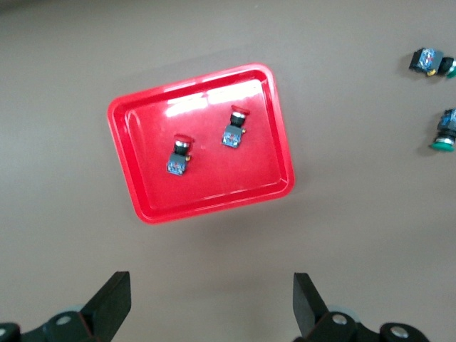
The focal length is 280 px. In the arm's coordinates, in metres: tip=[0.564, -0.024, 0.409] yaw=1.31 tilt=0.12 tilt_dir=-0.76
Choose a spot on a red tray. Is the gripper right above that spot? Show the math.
Red tray: at (225, 177)
Where the gripper would land: (236, 166)
Offset right in the picture ≈ -0.024 m
Offset up in the picture ≈ -0.024 m
Picture right, in the arm's axes = (cos(yaw), sin(yaw)) = (cos(1.31), sin(1.31)) = (0.258, 0.966)
Picture up, in the arm's axes = (-sin(yaw), cos(yaw)) = (-0.966, 0.258)
Move = offset right × picture right + offset up × picture up = -0.024 × (0.258, 0.966) + (-0.024) × (-0.966, 0.258) = (0.017, -0.029) m
New position = tip + move = (0.564, -0.024) + (0.017, -0.029) = (0.581, -0.053) m
Length of the move = √(0.017² + (-0.029)²) = 0.034 m
Lined up (within 0.02 m)? 0.034 ≥ 0.02, so no
